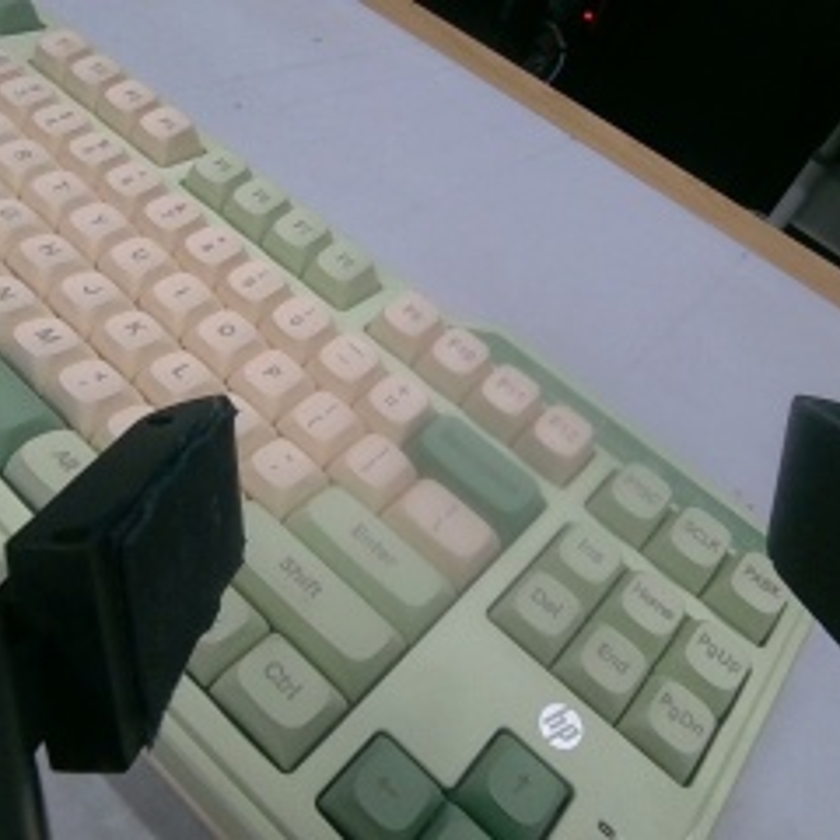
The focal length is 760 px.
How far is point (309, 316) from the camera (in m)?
0.22
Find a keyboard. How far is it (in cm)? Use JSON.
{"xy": [491, 663], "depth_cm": 17.4}
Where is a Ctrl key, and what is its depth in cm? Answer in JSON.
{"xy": [274, 694], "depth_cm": 15.0}
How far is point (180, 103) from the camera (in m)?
0.34
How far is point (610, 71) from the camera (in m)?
1.76
